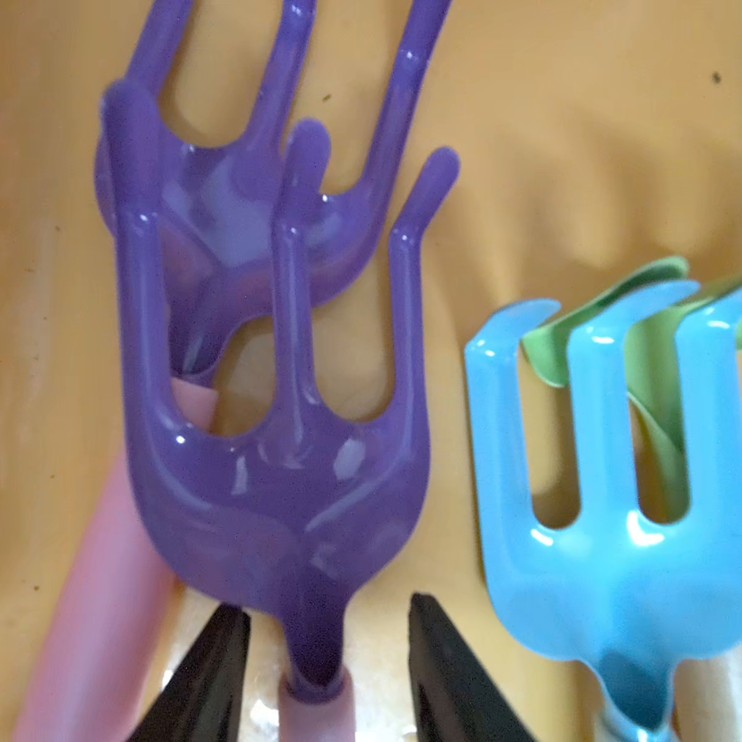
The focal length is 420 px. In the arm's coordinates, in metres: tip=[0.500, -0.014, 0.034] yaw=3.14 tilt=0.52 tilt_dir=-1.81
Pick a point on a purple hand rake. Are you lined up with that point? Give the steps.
Purple hand rake: at (277, 503)
Going straight down, the gripper lands at: (326, 615)
Error right in the picture ≈ -0.011 m
Error up in the picture ≈ 0.027 m
Picture right, in the arm's axes = (cos(yaw), sin(yaw)) = (cos(3.14), sin(3.14)) = (-1.000, 0.002)
Picture up, in the arm's axes = (-sin(yaw), cos(yaw)) = (-0.002, -1.000)
Move = error right * picture right + error up * picture up = -0.011 * (-1.000, 0.002) + 0.027 * (-0.002, -1.000) = (0.011, -0.027) m
New position = tip + move = (0.500, -0.014) + (0.011, -0.027) = (0.511, -0.041) m
Length of the move = sqrt(0.011^2 + (-0.027)^2) = 0.029 m
Lined up (within 0.02 m)? 0.029 >= 0.02, so no
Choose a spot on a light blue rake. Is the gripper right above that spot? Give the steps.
Light blue rake: at (609, 559)
Going straight down, the gripper lands at: (326, 615)
Error right in the picture ≈ 0.074 m
Error up in the picture ≈ 0.006 m
Picture right, in the arm's axes = (cos(yaw), sin(yaw)) = (cos(3.14), sin(3.14)) = (-1.000, 0.002)
Picture up, in the arm's axes = (-sin(yaw), cos(yaw)) = (-0.002, -1.000)
Move = error right * picture right + error up * picture up = 0.074 * (-1.000, 0.002) + 0.006 * (-0.002, -1.000) = (-0.074, -0.006) m
New position = tip + move = (0.500, -0.014) + (-0.074, -0.006) = (0.426, -0.020) m
Length of the move = sqrt((-0.074)^2 + (-0.006)^2) = 0.074 m
Lined up (within 0.02 m)? 0.074 >= 0.02, so no
